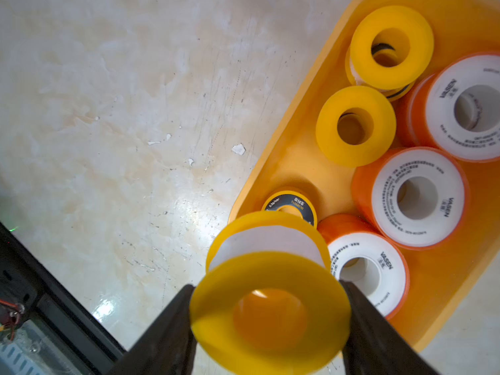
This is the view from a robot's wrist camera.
Relative to where the jaws point in the wrist view, the yellow roll at pixel (393, 25) is 103 millimetres up.
Relative to where the jaws point in the wrist view, the shallow yellow-orange plastic storage box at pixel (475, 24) is 103 millimetres up.
Measured along the approach axis, the fingertips are short of the shallow yellow-orange plastic storage box by 118 millimetres.
